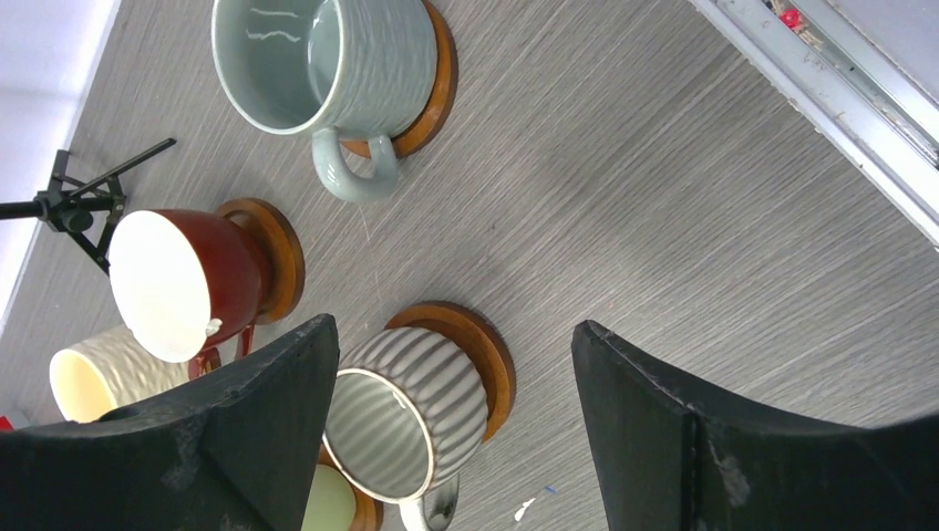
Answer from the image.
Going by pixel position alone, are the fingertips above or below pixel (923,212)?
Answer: Below.
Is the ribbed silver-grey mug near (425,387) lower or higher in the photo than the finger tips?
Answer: Lower.
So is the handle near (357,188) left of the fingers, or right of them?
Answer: Left.
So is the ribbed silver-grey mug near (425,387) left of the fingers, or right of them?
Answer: Left.
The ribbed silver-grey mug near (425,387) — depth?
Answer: About 26.8 centimetres.
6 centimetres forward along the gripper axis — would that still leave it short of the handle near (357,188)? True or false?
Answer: True.
